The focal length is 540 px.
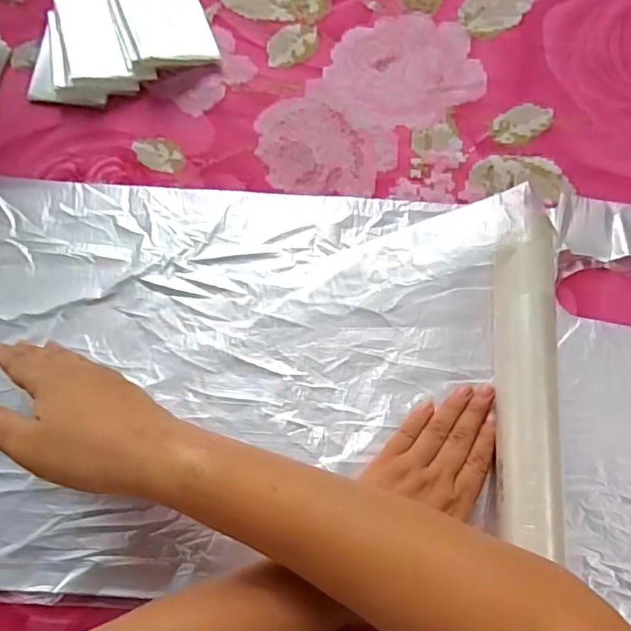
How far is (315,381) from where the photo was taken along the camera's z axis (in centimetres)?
37.2

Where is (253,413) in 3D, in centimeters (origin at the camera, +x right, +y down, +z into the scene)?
(-4.1, 6.9, 36.4)

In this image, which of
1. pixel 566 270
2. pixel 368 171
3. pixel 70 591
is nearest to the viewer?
pixel 70 591

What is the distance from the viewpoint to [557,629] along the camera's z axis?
0.615 feet

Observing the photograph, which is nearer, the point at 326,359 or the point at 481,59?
the point at 326,359

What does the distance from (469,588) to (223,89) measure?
414 millimetres

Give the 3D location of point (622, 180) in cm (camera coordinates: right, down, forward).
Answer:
(23.6, -9.9, 42.8)

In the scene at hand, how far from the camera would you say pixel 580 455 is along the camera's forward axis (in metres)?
0.344

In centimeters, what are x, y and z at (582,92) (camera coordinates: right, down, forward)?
(21.4, -17.1, 46.0)

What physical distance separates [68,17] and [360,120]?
23.6cm

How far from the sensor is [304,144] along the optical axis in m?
0.451

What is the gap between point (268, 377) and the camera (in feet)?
1.226

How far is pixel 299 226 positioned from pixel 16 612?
12.58 inches

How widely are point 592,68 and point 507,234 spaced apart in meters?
0.193

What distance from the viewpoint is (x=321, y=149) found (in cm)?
44.9

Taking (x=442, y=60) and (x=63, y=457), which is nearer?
(x=63, y=457)

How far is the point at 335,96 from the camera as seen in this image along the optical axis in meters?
0.469

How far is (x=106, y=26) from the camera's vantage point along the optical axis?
1.557 feet

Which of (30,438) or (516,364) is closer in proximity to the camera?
(30,438)

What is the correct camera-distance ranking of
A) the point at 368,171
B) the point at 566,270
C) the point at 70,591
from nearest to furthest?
the point at 70,591 < the point at 566,270 < the point at 368,171

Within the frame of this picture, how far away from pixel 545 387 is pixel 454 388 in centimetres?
5.9

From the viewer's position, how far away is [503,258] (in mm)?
372

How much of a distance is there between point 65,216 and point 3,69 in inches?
5.52
